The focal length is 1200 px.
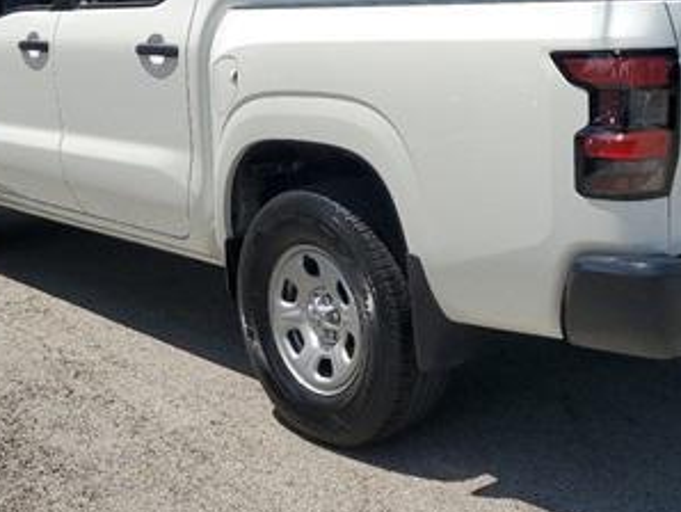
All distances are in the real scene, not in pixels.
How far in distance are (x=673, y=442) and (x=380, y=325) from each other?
3.76ft

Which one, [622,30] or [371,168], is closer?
[622,30]

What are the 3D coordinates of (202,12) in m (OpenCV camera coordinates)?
(-0.49, -0.87, 4.29)

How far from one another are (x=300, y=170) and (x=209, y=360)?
1.22 meters

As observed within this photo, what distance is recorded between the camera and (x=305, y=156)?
410cm

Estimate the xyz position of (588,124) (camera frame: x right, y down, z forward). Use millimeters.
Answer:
(642, -339, 3060)

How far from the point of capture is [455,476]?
392 cm

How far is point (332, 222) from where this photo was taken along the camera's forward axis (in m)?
3.81

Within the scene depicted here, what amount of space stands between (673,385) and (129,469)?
2.04 m

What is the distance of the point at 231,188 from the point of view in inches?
169

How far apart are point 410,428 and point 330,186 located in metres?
0.89

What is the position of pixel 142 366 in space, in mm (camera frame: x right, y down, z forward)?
(-799, 446, 5045)

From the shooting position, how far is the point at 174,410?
180 inches

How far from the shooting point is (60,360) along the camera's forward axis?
5174 mm

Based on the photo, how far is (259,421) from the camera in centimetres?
443

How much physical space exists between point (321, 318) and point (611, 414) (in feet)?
3.72

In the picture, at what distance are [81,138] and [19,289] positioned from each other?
1474 mm

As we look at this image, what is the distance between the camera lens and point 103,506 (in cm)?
384

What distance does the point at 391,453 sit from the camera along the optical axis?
409 centimetres

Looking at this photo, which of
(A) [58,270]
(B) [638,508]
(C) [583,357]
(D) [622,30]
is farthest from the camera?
(A) [58,270]

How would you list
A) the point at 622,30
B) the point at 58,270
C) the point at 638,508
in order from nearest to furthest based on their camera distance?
the point at 622,30, the point at 638,508, the point at 58,270

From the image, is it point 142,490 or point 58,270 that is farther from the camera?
point 58,270
